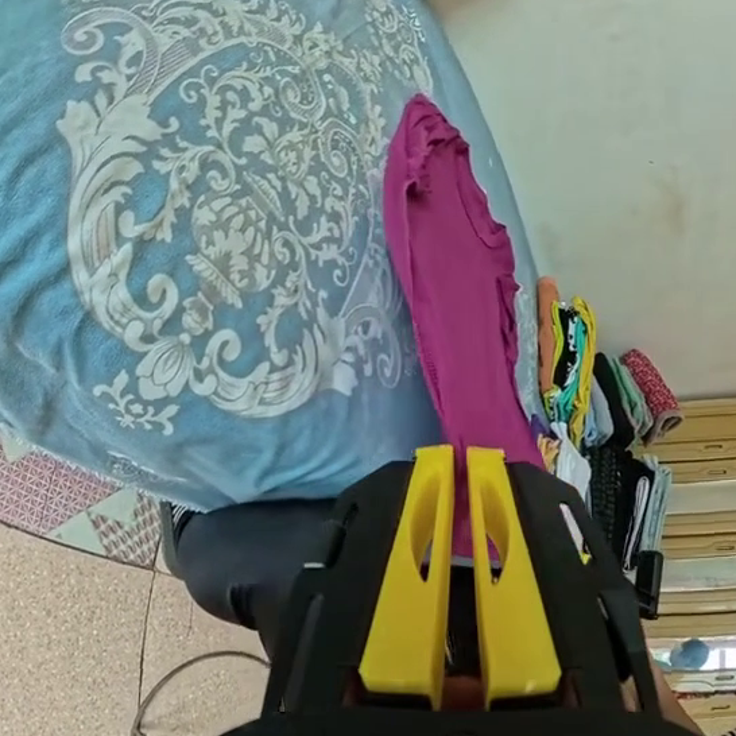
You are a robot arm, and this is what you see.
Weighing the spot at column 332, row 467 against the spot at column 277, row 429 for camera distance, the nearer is the spot at column 277, row 429.
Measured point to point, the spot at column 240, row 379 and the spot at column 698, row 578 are 241.0 cm apart.
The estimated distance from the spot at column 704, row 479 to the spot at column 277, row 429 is 238.4 cm.
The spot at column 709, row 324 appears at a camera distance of 141.0 cm.
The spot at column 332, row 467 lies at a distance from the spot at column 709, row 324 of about 204.4 cm.
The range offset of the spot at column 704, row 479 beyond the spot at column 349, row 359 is 113.6 cm.
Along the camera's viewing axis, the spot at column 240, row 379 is 28.0 cm out.
